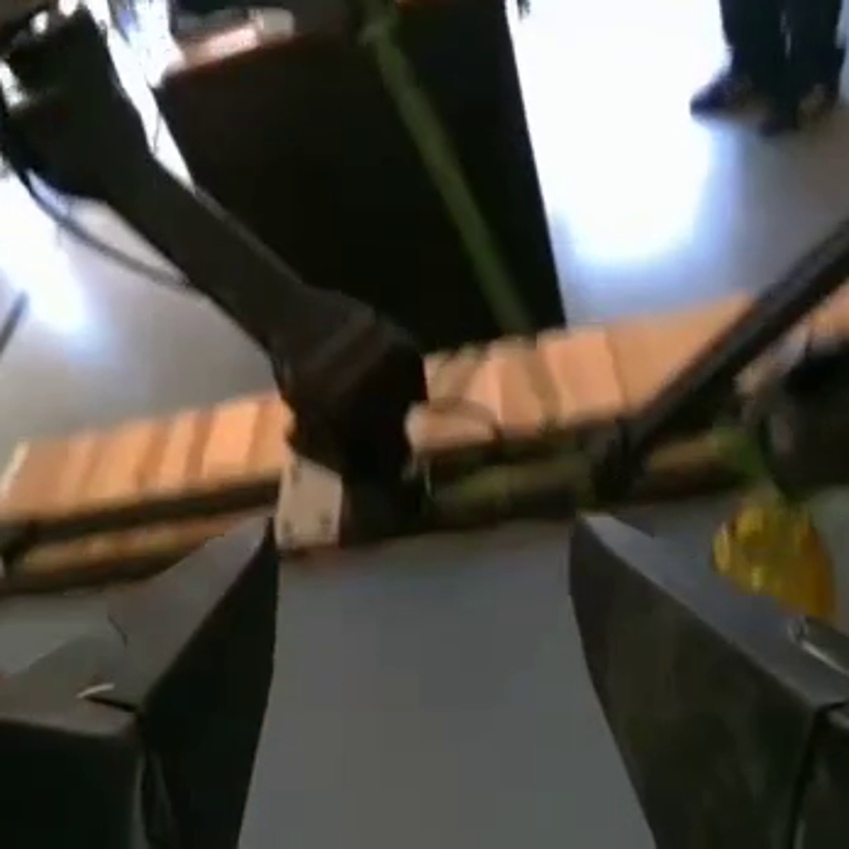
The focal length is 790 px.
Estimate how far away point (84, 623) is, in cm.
60.4
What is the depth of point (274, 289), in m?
0.502
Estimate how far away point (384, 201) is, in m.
1.606
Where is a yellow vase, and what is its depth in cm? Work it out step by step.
Pixel: (772, 555)
Endpoints: (723, 525), (834, 576)
Size in the image = √((834 − 723)² + (576 − 525)²) = 122 px
Actual size ≈ 5.3 cm
Distance = focal length × actual size / size in the image = 790 × 5.3 / 122 = 34.3 cm
